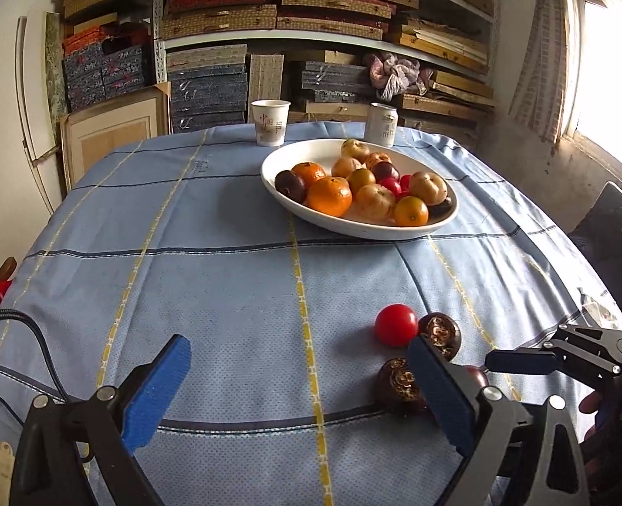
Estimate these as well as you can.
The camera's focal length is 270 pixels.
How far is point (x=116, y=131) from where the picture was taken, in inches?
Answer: roughly 36.6 inches
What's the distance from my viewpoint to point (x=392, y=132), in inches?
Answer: roughly 19.6 inches
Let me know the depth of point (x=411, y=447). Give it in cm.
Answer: roughly 12.7 centimeters
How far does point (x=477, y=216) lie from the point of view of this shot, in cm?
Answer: roughly 35.2 centimeters
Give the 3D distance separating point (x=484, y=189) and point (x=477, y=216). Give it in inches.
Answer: roughly 5.1 inches
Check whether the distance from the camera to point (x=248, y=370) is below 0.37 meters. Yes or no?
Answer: yes
